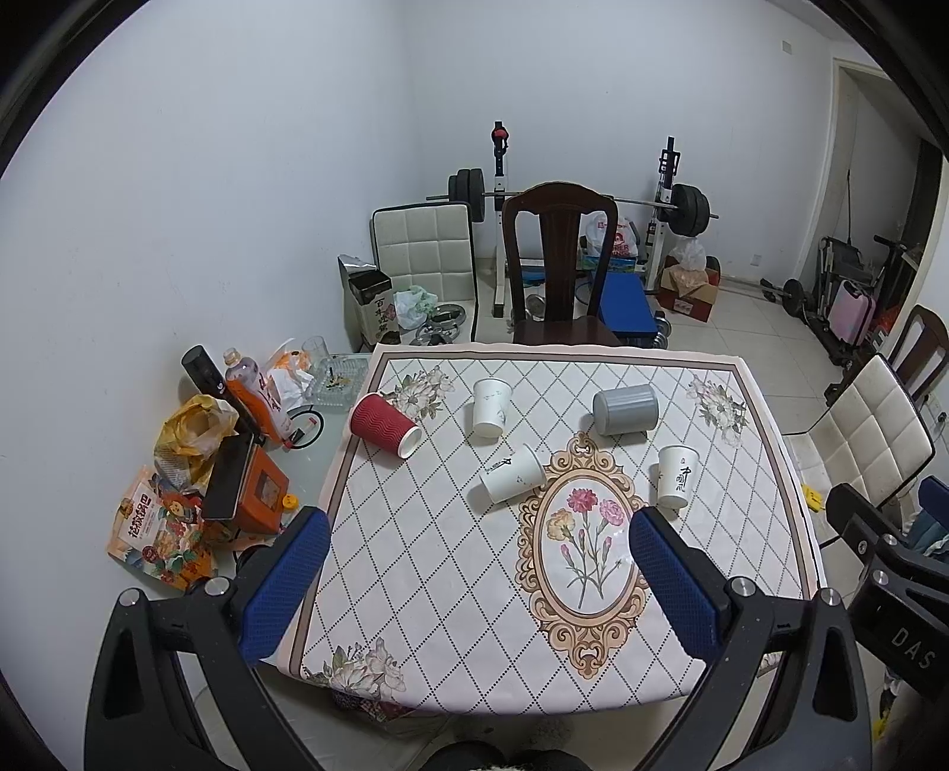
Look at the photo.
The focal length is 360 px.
Q1. If the picture were mirrored horizontally, on which side of the red cup located at x=377, y=421 would the plain white paper cup located at x=677, y=459 show up, left or right?
[A] left
[B] right
A1. [A]

Q2. A curtain drawn sideways across the camera's view hides the plain white paper cup located at x=677, y=459 sooner than the red cup located at x=377, y=421. Was it drawn from the left or right?
[A] left
[B] right
A2. [B]

